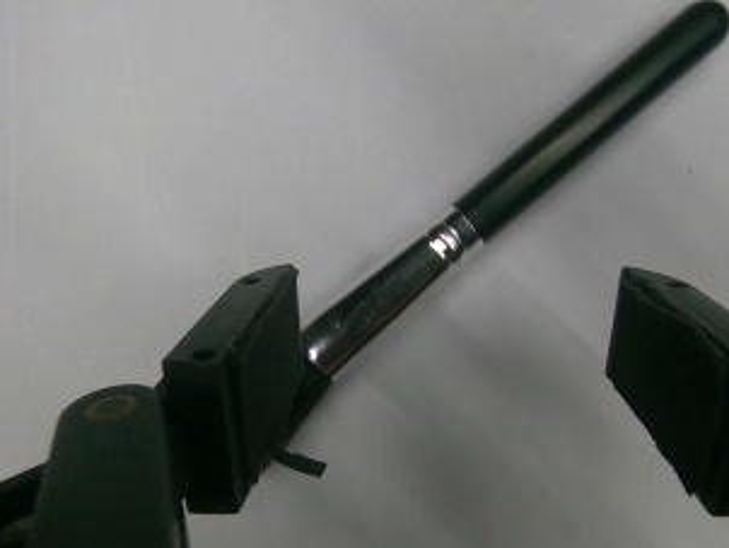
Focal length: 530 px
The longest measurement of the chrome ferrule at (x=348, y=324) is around 4.6 cm.
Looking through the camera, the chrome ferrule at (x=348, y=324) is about 11.5 cm away.
